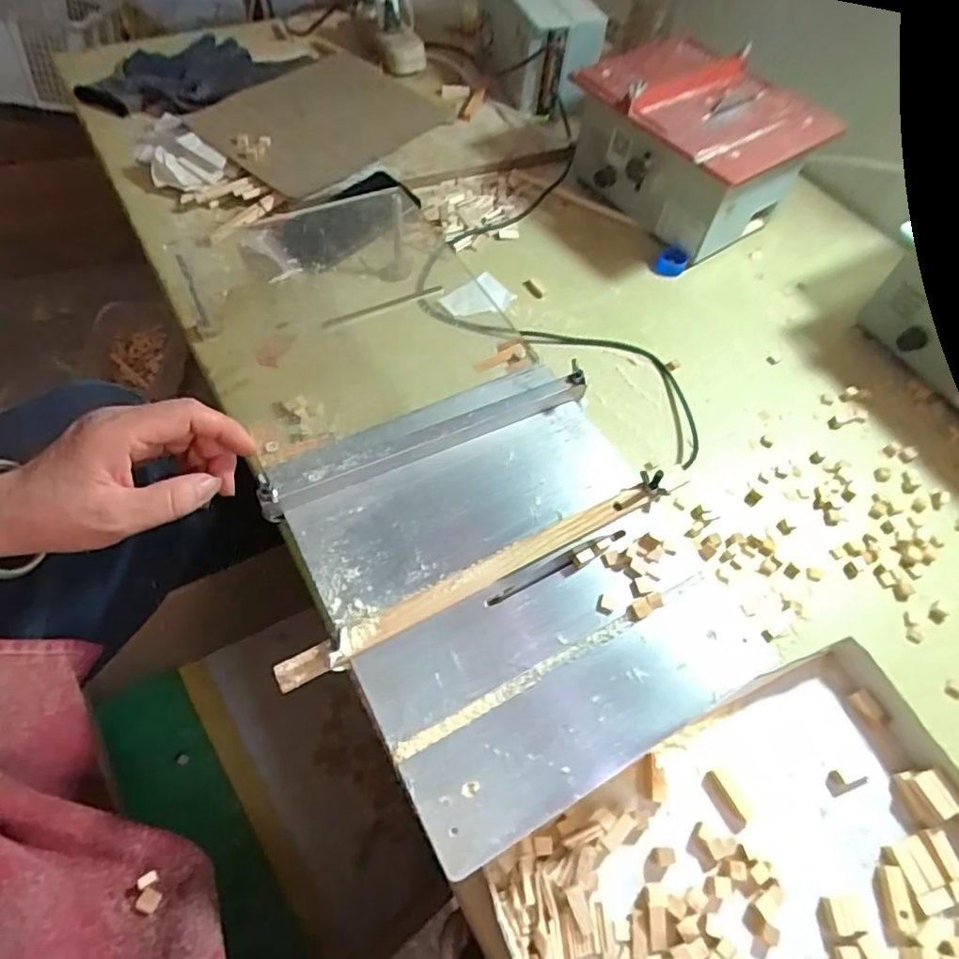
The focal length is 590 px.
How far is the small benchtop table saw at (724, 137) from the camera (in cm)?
68.0
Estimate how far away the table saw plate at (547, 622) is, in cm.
36.5
